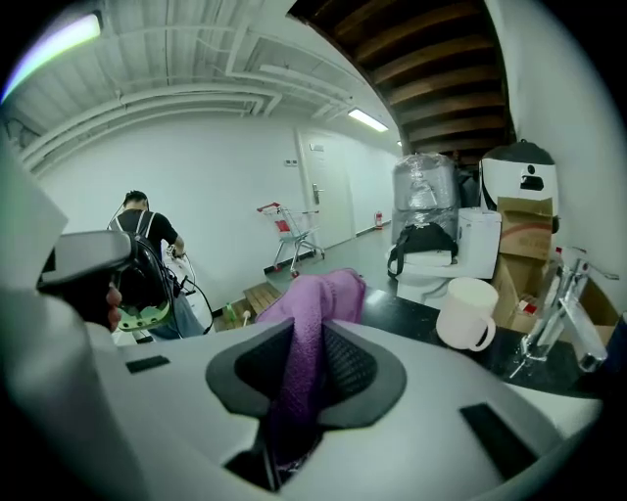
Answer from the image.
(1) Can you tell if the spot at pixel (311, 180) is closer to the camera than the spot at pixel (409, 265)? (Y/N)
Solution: N
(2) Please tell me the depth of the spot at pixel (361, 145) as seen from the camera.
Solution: 291 centimetres
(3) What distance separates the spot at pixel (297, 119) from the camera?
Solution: 196 centimetres
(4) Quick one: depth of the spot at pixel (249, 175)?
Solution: 171 centimetres
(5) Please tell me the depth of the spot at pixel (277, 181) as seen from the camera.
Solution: 195 centimetres
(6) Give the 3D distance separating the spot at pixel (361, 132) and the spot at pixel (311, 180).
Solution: 213 centimetres
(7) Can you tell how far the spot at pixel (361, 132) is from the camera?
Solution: 291 centimetres
